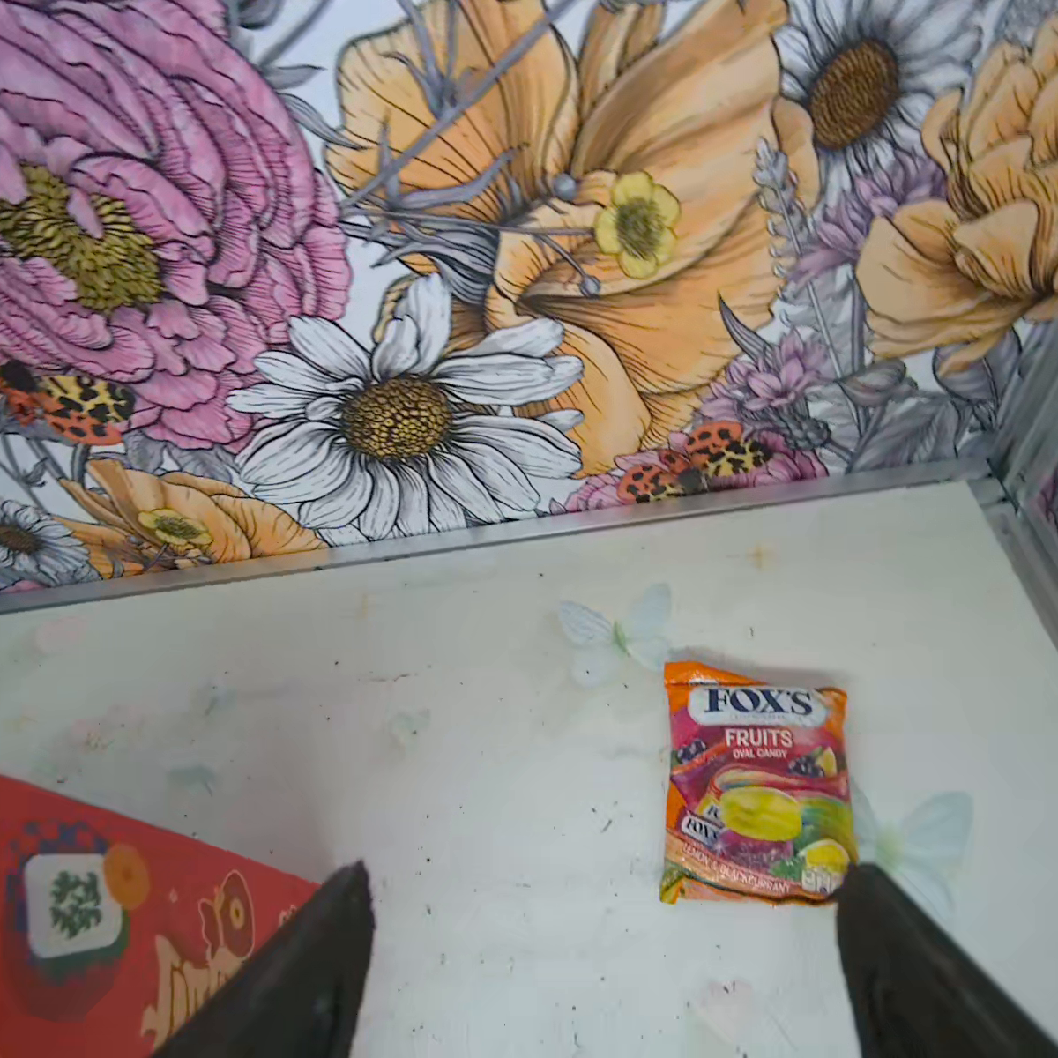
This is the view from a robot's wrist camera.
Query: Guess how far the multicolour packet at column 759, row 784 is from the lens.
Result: 0.392m.
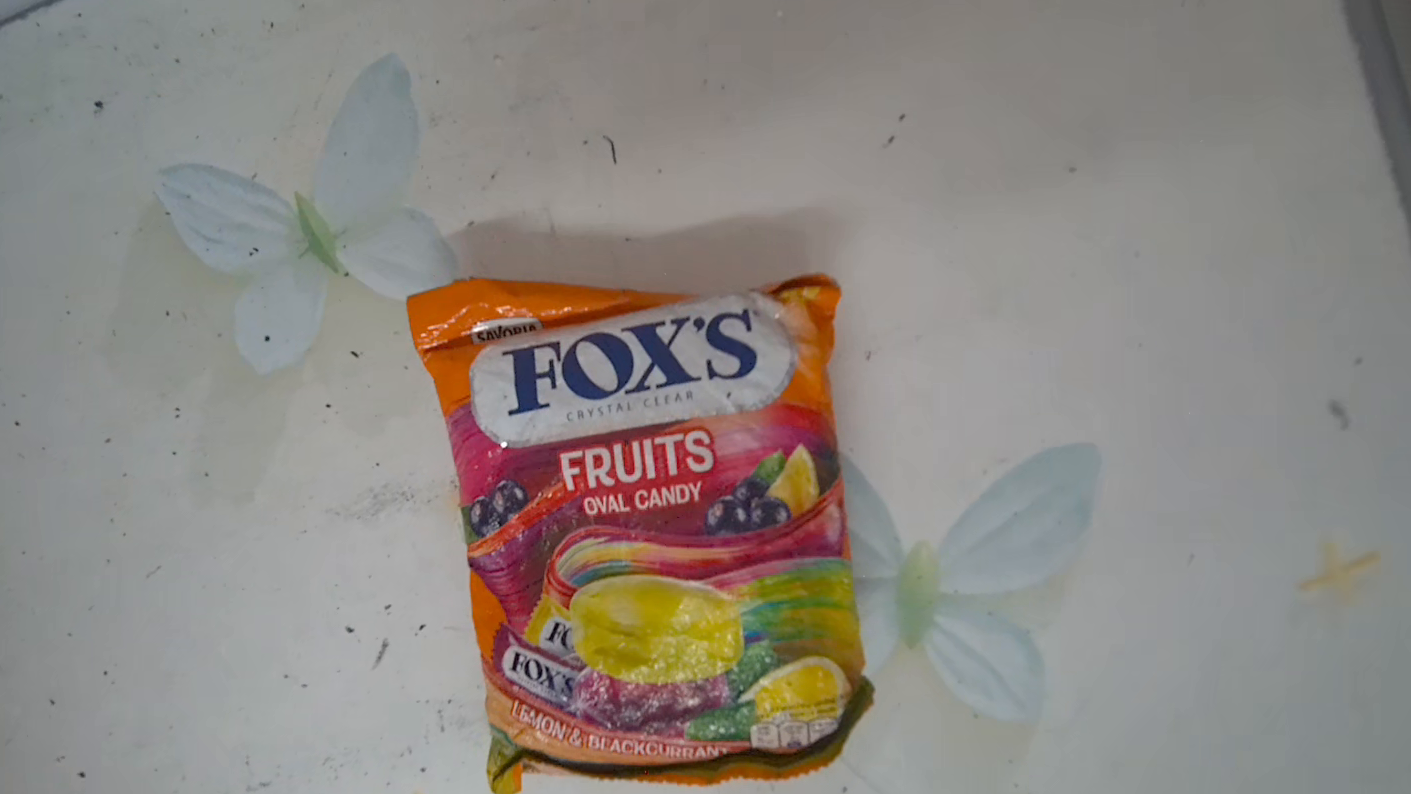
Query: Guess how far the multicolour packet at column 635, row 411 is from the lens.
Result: 0.195m.
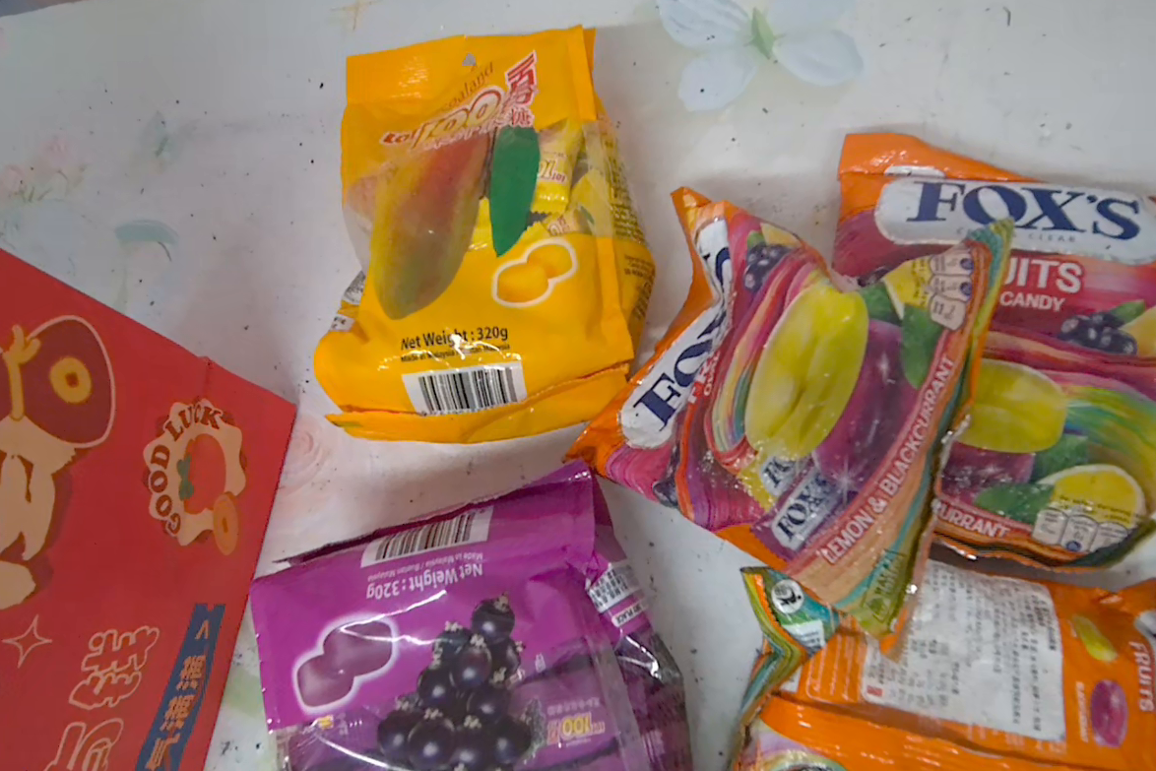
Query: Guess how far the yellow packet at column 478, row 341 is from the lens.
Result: 0.255m.
